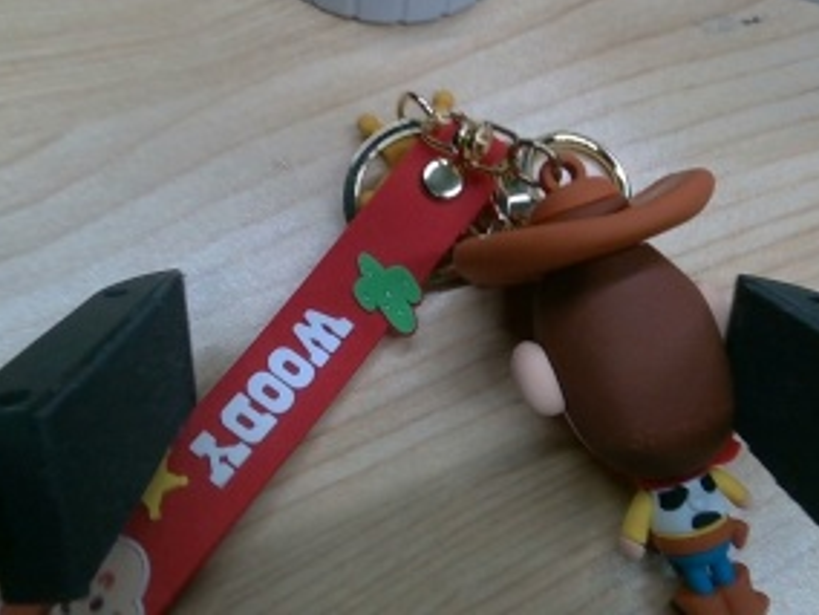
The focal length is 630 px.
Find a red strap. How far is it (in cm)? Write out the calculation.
Location: (258, 414)
Edge pixels: (254, 343), (329, 402)
Apparent span = √((329 − 254)² + (402 − 343)²) = 95 px
Real span ≈ 1.5 cm
Distance = focal length × real span ÷ apparent span = 630 × 1.5 ÷ 95 = 9.9 cm
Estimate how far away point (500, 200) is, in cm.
10.9
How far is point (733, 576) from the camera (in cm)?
9.3
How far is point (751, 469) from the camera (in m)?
0.107
